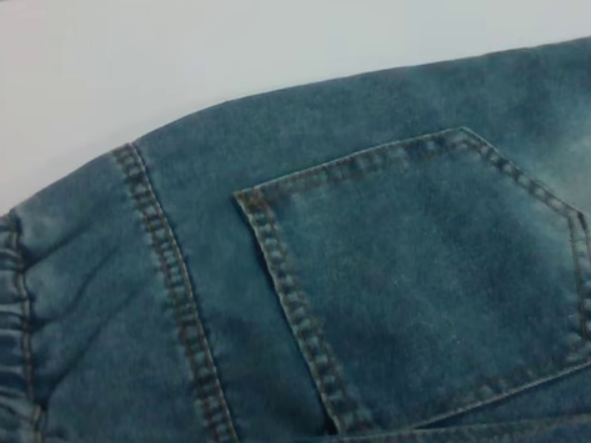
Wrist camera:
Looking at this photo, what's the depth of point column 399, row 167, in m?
0.324 meters
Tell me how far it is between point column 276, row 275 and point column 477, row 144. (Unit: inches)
4.4 inches
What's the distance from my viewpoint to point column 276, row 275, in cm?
29.2 centimeters
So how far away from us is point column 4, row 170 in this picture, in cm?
31.3 centimeters
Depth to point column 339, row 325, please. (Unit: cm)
28.3 centimeters
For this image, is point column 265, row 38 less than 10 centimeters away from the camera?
no
